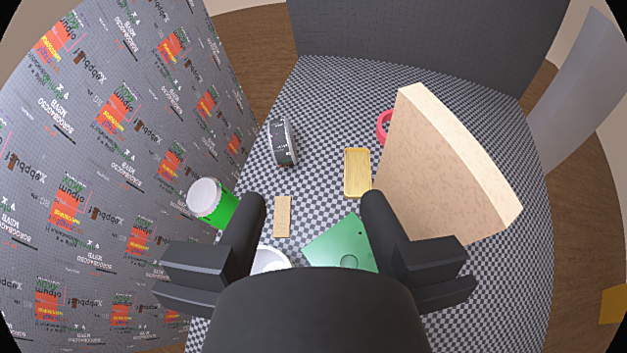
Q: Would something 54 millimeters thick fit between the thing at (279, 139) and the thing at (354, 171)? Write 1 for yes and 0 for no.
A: 1
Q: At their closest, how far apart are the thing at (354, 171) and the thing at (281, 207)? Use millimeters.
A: 88 millimeters
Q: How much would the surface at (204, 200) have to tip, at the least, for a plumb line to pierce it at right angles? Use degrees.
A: 0°
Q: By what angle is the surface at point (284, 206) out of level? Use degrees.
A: 1°
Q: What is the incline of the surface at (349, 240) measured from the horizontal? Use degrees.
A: 0°
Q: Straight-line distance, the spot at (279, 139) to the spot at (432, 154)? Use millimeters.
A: 225 millimeters
